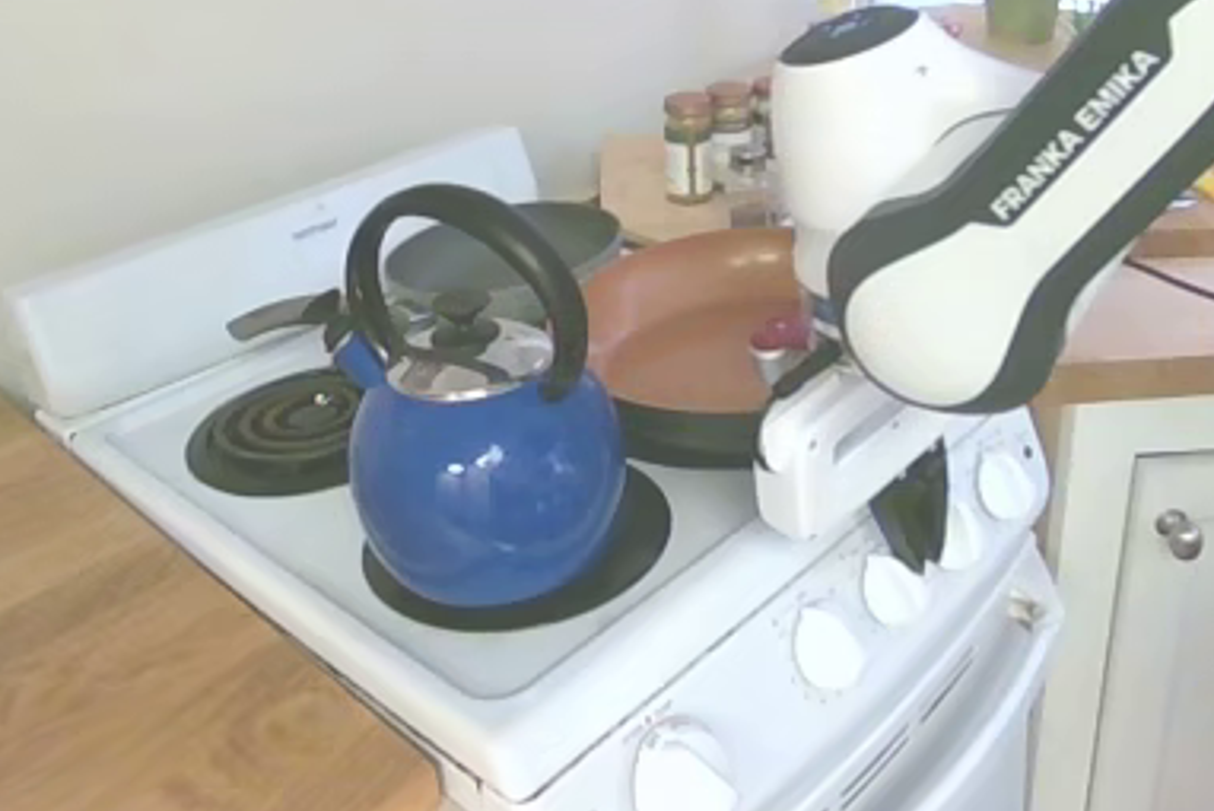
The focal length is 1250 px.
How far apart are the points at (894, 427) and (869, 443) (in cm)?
2.1
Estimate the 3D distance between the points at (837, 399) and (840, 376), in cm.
1.7
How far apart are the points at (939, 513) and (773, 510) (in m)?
0.134
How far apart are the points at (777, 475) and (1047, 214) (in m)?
0.247
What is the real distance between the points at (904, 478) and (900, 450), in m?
0.031
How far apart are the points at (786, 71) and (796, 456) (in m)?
0.193
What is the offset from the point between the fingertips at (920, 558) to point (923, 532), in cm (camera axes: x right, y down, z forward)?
-0.5, -2.2, -2.7
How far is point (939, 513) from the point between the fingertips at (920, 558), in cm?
3.9
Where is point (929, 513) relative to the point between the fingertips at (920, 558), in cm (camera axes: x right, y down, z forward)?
-0.2, -3.3, -2.8
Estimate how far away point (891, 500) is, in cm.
71.8
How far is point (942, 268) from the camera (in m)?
0.476
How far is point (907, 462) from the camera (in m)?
0.701
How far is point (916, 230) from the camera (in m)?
0.481
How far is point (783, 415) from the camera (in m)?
0.632
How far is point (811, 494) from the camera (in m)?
0.640
